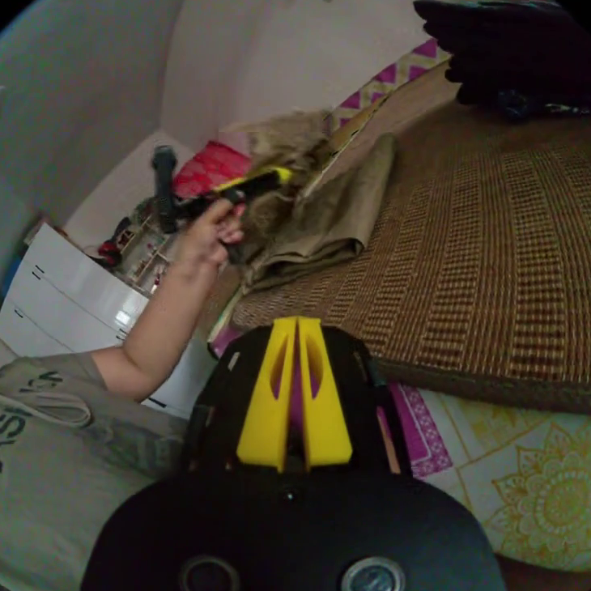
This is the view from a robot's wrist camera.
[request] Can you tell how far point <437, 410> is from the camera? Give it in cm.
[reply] 18.1
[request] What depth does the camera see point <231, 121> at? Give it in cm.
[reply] 286.6
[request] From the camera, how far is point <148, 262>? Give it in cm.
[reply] 326.1
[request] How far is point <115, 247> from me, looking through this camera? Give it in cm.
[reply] 287.7
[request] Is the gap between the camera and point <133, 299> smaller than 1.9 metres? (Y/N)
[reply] N
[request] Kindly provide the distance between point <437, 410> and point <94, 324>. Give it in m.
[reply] 3.579
